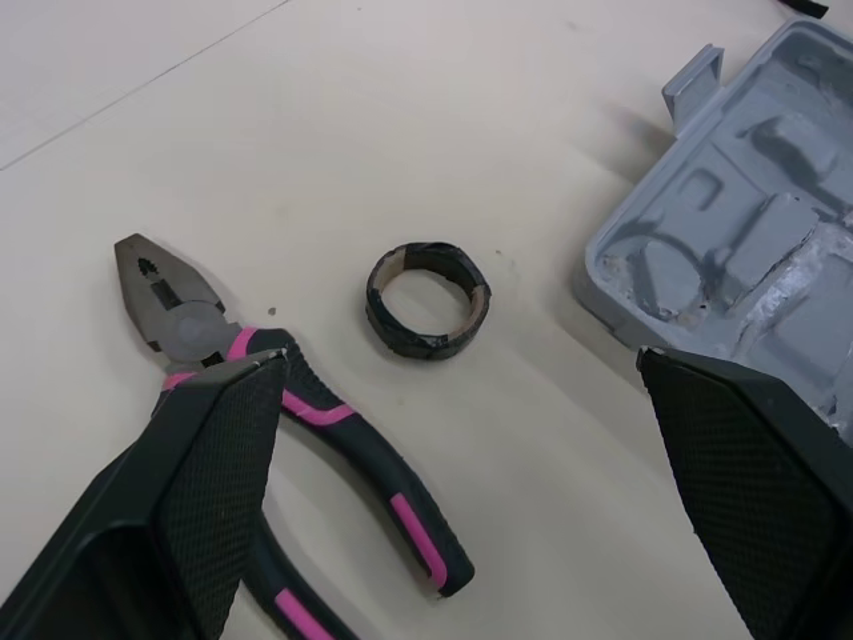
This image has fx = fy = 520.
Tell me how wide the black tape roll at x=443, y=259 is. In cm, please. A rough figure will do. 4
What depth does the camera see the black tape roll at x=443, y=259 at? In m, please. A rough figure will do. 0.19
